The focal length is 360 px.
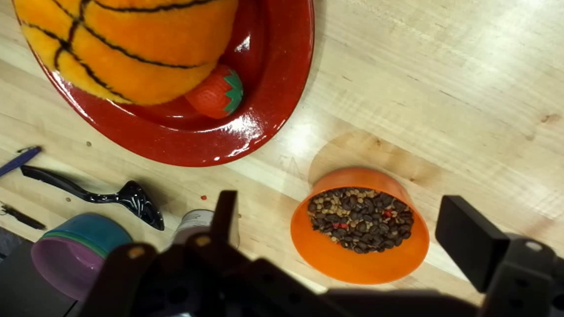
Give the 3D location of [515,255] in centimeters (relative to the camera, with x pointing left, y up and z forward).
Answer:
(-7.1, -3.0, 11.2)

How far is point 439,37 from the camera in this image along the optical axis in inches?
10.38

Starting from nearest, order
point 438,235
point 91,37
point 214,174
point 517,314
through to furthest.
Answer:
point 517,314 < point 438,235 < point 91,37 < point 214,174

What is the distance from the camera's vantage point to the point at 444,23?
0.258m

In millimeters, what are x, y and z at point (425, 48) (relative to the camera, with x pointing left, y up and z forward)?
(-104, 80, 269)

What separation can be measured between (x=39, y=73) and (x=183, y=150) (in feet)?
0.550

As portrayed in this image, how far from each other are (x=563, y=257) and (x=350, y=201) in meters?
0.203

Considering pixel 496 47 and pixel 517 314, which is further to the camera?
pixel 496 47

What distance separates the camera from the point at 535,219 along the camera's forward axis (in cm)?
32.1

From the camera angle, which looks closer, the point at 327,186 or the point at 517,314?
the point at 517,314

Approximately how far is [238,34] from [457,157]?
0.678ft

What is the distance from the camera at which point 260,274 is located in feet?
0.297

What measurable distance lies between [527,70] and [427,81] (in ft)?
0.214

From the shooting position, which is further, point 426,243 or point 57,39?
point 426,243

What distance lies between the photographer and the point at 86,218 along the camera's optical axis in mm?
436

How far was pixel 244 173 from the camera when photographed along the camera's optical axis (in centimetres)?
36.4

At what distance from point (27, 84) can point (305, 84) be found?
293 millimetres

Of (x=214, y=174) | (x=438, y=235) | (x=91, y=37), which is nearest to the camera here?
(x=438, y=235)

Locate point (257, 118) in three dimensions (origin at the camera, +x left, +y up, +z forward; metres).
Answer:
(0.021, 0.034, 0.307)

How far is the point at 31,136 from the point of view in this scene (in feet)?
1.328

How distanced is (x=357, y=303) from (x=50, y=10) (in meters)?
0.200

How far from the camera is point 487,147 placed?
297 mm

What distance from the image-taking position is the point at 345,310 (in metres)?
0.081
